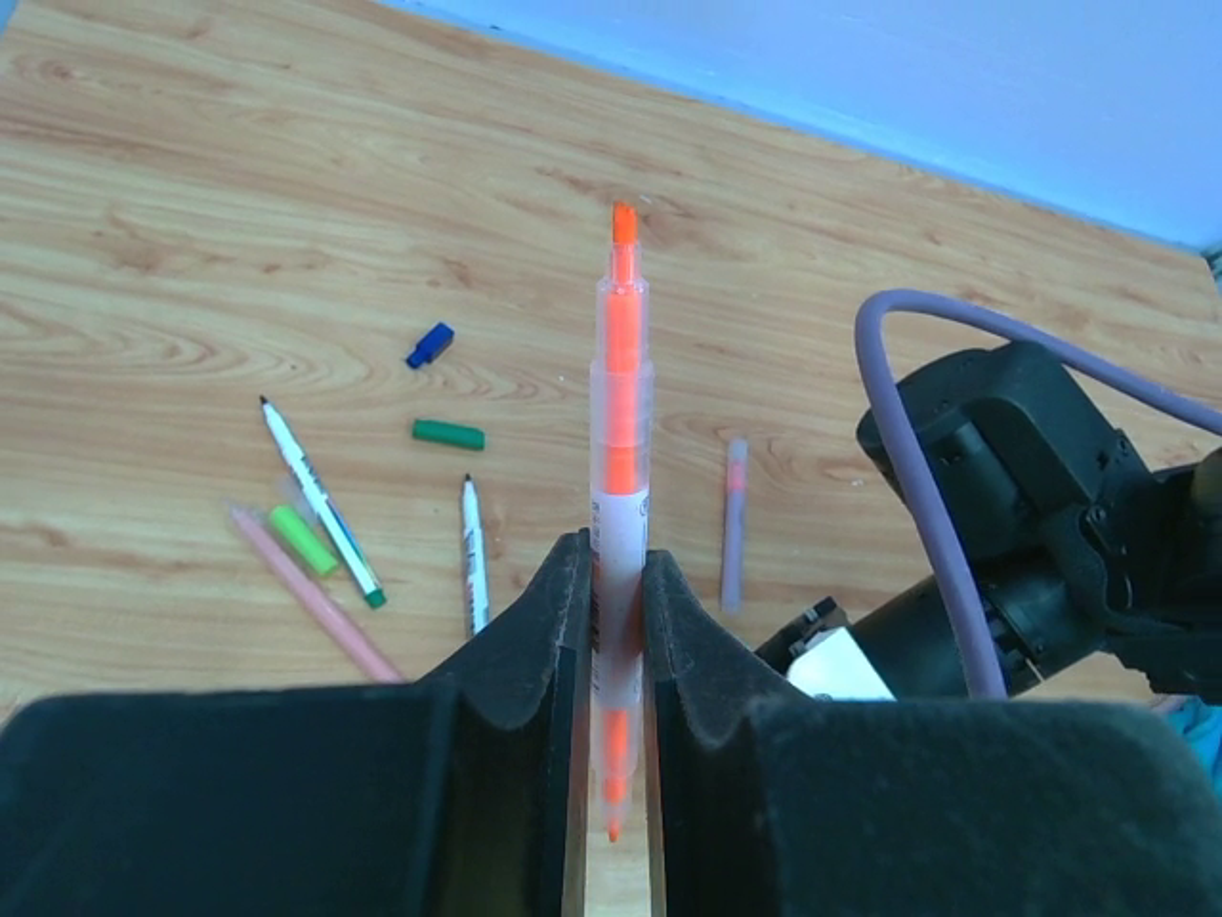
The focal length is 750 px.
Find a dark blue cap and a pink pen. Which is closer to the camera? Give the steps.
Dark blue cap: pixel (428, 344), depth: about 45.0 cm
Pink pen: pixel (316, 608), depth: about 37.2 cm
Depths: 37.2 < 45.0
Answer: pink pen
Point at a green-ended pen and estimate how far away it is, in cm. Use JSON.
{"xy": [321, 501], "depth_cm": 39.3}
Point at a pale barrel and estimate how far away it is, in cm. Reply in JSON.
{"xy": [734, 520], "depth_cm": 47.4}
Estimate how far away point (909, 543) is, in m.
0.524
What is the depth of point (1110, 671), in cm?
53.6
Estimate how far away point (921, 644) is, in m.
0.286
